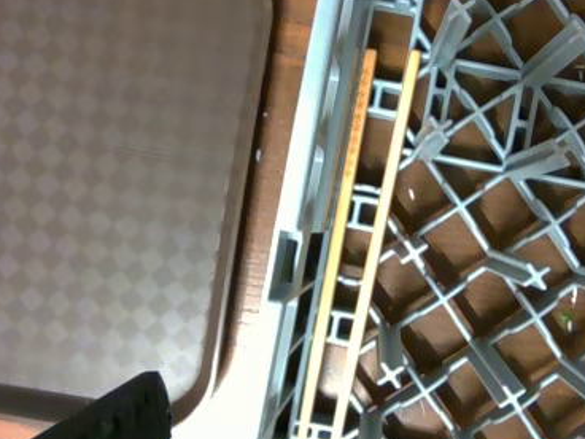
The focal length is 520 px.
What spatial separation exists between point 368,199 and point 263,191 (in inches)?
2.64

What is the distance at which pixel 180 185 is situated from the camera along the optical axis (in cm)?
32.6

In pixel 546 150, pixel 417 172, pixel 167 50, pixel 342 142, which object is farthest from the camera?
pixel 167 50

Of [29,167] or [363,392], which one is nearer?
[363,392]

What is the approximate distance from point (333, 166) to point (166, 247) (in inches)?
4.89

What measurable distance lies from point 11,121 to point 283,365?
231 mm

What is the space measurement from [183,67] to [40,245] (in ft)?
0.460

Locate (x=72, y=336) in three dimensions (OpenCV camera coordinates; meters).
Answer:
(-0.133, 0.072, 0.338)

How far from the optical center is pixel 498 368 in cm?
23.9

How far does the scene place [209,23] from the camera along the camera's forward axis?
0.323 metres

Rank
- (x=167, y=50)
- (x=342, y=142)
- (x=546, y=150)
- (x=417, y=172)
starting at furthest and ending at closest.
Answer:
(x=167, y=50)
(x=417, y=172)
(x=342, y=142)
(x=546, y=150)

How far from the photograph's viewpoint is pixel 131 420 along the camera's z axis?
90 millimetres

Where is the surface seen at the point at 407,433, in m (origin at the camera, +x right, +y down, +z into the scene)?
(0.070, 0.131, 0.306)

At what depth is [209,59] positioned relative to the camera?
1.060 feet

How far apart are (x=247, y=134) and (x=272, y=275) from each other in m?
0.125

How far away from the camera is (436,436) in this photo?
0.995 ft

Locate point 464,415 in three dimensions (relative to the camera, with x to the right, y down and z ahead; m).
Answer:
(0.104, 0.119, 0.300)

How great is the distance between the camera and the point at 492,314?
298 mm

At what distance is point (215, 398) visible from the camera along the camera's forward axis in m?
0.326

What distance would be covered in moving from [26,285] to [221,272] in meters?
0.122

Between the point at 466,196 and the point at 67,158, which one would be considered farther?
the point at 67,158

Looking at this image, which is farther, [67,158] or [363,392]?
[67,158]

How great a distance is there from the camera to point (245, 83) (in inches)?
12.58
